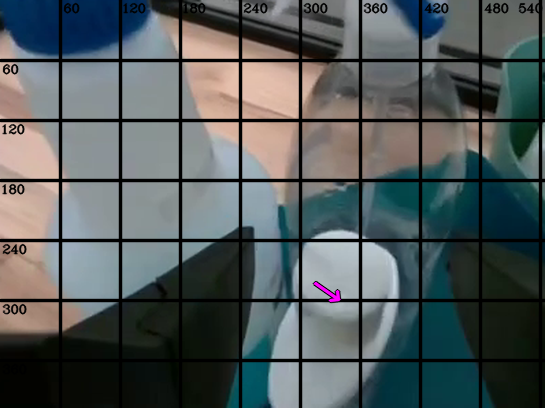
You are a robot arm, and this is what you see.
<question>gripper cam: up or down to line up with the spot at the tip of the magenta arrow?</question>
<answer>down</answer>
